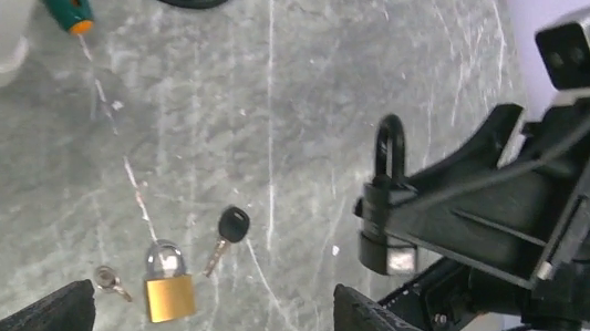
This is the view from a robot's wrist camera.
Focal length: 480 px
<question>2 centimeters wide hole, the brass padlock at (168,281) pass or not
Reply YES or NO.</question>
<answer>NO.</answer>
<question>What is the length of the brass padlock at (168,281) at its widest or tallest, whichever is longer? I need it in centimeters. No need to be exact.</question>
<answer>Looks like 6 centimeters.</answer>
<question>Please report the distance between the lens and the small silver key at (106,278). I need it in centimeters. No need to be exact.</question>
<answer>35 centimeters.</answer>
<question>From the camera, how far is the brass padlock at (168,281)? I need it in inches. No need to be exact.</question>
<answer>The camera is 14 inches from the brass padlock at (168,281).</answer>
